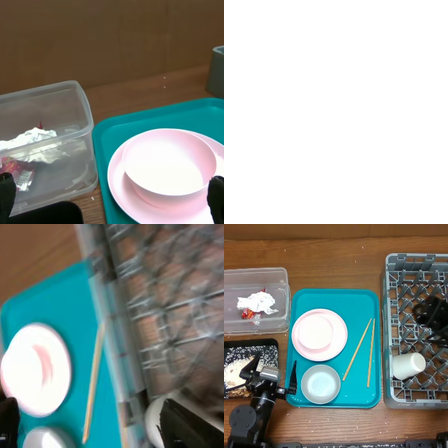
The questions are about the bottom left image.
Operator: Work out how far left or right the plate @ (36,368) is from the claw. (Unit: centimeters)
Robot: Left by 10.3 cm.
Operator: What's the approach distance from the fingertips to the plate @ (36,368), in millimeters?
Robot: 255 mm.
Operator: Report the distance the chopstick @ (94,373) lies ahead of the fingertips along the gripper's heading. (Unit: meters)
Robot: 0.236 m.
